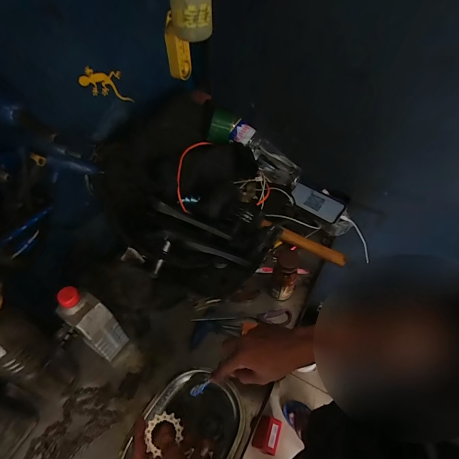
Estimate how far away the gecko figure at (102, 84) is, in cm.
52.8
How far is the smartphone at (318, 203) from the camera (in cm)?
78.9
